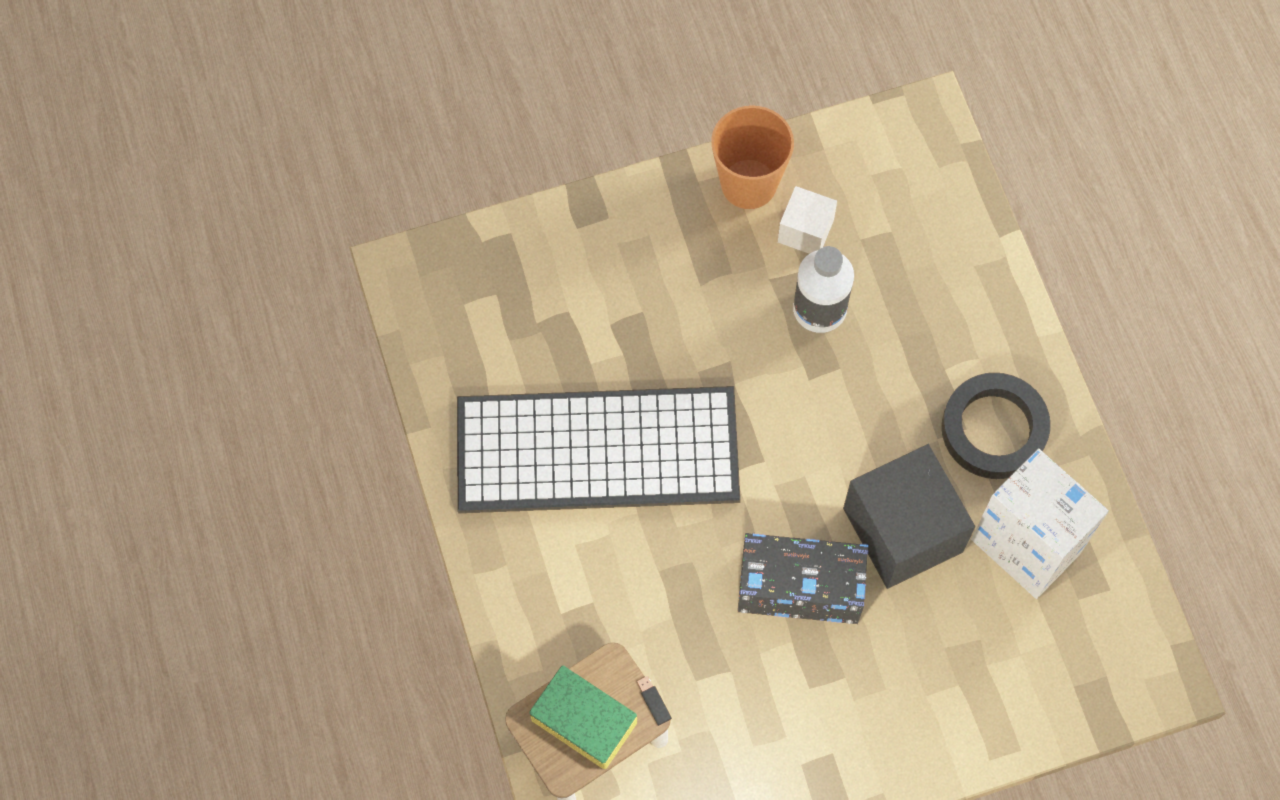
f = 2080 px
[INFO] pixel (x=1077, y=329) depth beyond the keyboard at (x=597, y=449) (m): 1.0
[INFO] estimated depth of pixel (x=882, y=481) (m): 2.1
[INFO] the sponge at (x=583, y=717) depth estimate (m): 2.0
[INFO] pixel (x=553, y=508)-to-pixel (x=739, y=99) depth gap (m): 1.1
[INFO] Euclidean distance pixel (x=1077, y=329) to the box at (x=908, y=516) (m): 1.2
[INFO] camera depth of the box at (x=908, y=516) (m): 2.1
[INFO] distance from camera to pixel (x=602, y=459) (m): 2.2
